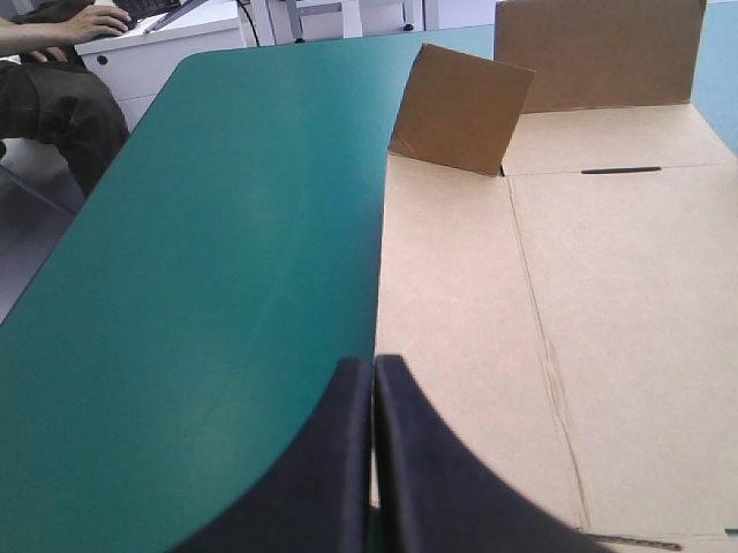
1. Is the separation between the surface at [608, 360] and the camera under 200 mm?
no
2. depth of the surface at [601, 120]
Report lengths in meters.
0.479 m
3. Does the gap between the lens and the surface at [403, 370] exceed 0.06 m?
yes
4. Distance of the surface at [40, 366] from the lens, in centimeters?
37.0 cm
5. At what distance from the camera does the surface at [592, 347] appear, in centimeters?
31.5 cm
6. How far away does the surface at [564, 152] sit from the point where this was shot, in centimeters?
45.2 cm
